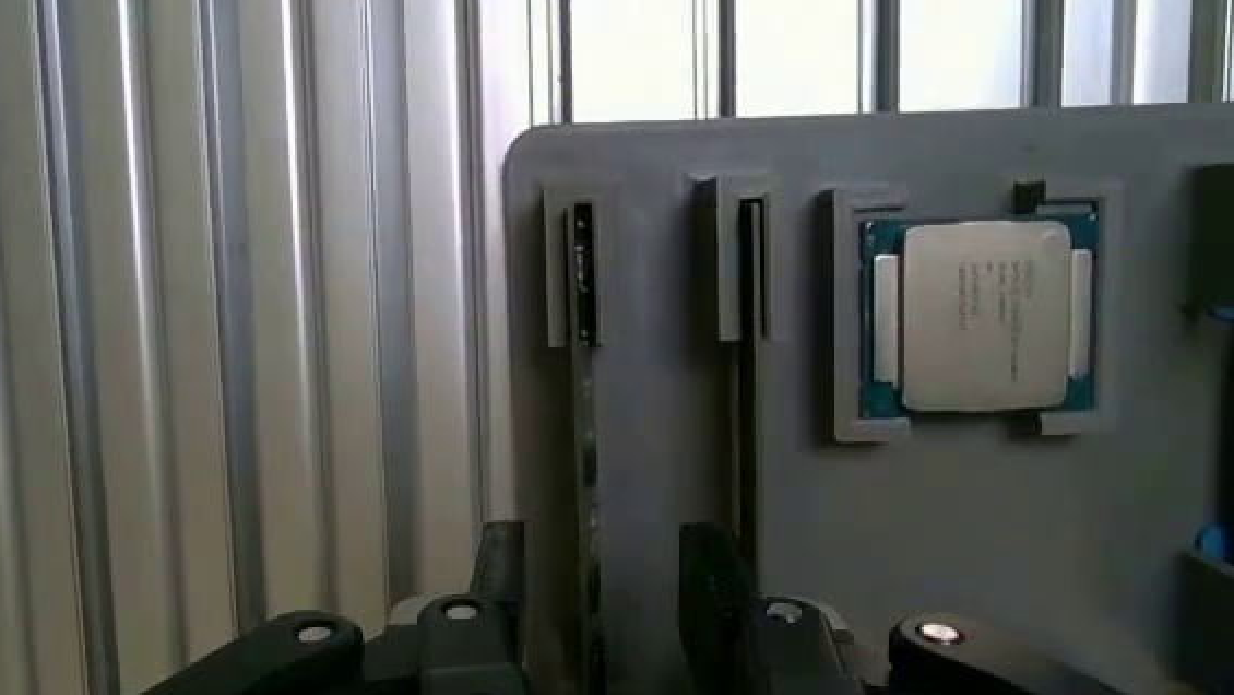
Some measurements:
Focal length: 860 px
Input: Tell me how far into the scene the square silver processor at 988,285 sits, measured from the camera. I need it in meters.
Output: 0.189m
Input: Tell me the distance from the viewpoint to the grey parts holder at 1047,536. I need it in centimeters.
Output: 20.8cm
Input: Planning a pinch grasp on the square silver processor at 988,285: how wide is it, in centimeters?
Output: 3.7cm
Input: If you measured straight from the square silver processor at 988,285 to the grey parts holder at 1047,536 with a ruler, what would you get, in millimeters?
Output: 68mm
